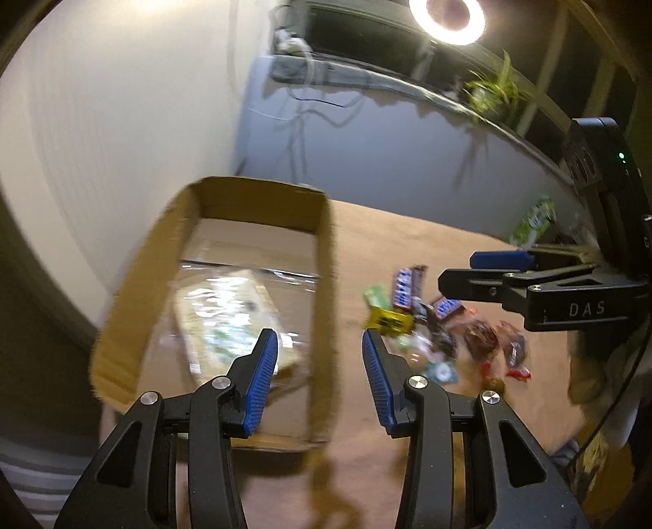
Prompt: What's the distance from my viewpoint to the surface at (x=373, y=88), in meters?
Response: About 0.531 meters.

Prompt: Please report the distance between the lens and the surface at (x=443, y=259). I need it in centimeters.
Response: About 34.6 centimeters.

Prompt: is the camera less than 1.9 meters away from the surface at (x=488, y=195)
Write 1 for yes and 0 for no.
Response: 1

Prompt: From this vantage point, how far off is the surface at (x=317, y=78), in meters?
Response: About 0.509 meters.

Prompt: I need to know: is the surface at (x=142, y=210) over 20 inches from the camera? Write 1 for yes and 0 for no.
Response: 0

